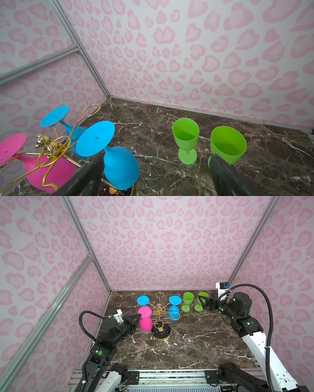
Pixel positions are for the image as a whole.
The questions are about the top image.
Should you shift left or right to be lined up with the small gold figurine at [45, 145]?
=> Left.
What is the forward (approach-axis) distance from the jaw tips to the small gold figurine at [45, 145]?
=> About 12.3 centimeters.
